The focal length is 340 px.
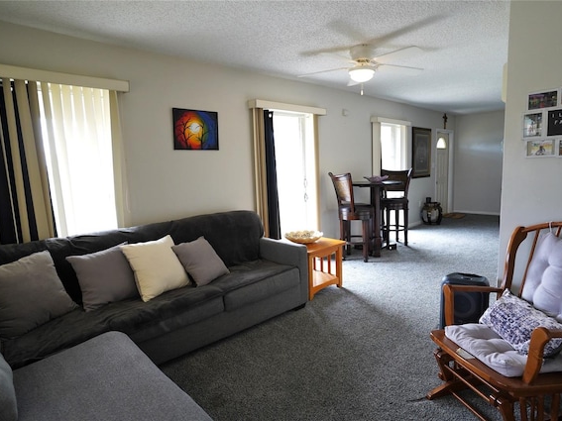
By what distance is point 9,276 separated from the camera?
1.98m

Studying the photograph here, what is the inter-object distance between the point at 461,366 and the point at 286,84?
3434mm

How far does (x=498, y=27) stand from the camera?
2.60 metres

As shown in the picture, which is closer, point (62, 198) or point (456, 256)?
point (62, 198)

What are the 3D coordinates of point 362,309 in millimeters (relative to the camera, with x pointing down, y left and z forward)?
(893, -735, 3031)

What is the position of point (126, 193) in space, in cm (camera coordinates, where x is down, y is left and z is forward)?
(-14, 131, 291)

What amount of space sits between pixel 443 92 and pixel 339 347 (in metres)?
4.52

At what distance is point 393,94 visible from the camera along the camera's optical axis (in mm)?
5345

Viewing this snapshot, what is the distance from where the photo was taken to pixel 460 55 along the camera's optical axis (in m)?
3.32

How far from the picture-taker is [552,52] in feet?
6.25

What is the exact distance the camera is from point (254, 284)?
2687mm

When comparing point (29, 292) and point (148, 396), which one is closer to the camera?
point (148, 396)

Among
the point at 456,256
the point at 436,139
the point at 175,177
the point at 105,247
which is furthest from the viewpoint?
the point at 436,139

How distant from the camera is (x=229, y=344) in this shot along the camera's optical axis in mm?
2539

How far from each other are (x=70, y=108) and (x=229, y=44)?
4.41 feet

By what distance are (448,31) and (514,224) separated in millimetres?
1622

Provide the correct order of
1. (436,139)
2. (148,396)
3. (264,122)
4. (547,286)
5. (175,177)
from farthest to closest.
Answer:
(436,139) > (264,122) > (175,177) > (547,286) > (148,396)

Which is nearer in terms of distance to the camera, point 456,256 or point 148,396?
point 148,396

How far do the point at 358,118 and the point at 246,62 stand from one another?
236 cm

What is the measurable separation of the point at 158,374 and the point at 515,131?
2419mm

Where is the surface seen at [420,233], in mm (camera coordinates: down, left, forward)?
(413, -2537, 6062)

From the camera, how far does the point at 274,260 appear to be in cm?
324

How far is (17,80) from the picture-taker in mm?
2349
